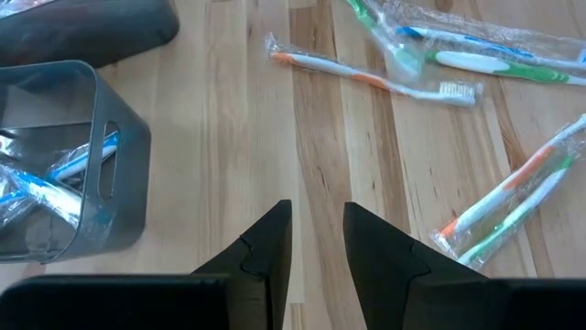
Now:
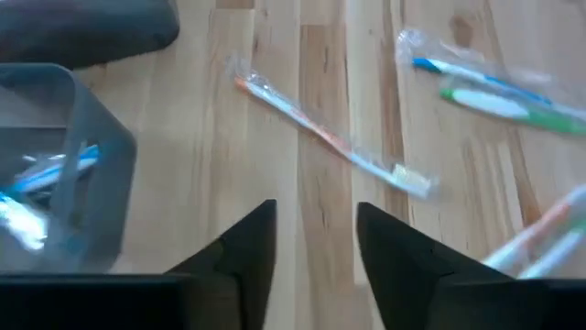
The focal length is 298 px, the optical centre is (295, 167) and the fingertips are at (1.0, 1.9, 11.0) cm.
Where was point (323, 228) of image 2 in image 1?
[323, 189]
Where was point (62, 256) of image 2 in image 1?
[95, 229]
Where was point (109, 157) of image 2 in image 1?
[128, 143]
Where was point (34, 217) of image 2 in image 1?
[69, 198]
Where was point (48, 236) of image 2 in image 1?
[82, 213]
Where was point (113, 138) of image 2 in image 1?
[130, 127]
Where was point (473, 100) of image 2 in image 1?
[455, 59]
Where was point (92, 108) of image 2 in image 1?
[111, 100]
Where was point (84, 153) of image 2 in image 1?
[106, 141]
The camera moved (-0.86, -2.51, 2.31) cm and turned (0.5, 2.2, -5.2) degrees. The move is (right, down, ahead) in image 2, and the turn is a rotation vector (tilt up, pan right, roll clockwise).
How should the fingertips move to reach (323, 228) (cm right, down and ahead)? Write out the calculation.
In image 1: (323, 189)
Lens distortion: small
Corrected for the turn = (323, 189) rotated by (-0.5, -2.2, 5.2) degrees = (309, 193)
Disparity in y = 193 - 228 = -35 px
Pixels from centre = 193 - 167 = 26 px
Depth = (focal length × move down - pixels from centre × move ahead) / disparity = (298 × (-2.51) - 26 × 2.31) / (-35) = (-747.98 - 60.06) / (-35) = -808.04 / (-35) = 23.1 cm
Right of the camera = (x - centre x) × depth / focal length = (323 - 295) × 23.1 / 298 = 2.2 cm
Down from the camera = (y - centre y) × depth / focal length = (228 - 167) × 23.1 / 298 = 4.7 cm
From the fingertips = (right, down, depth) - fingertips = (2.2, 4.7, 23.1) - (1.0, 1.9, 11.0) = (1.2, 2.8, 12.1) cm
Is that point where the fingertips would close? no
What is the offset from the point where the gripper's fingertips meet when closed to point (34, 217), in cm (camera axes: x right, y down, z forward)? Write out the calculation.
In image 1: (69, 198)
Lens distortion: small
Corrected for the turn = (69, 198) rotated by (-0.5, -2.2, 5.2) degrees = (48, 180)
Disparity in y = 180 - 217 = -37 px
Pixels from centre = 180 - 167 = 13 px
Depth = (focal length × move down - pixels from centre × move ahead) / disparity = (298 × (-2.51) - 13 × 2.31) / (-37) = (-747.98 - 30.03) / (-37) = -778.01 / (-37) = 21.0 cm
Right of the camera ≈ -18.7 cm
Down from the camera ≈ 3.6 cm
From the fingertips = (right, down, depth) - fingertips = (-18.7, 3.6, 21.0) - (1.0, 1.9, 11.0) = (-19.7, 1.7, 10.0) cm
Is that point where the fingertips would close? no
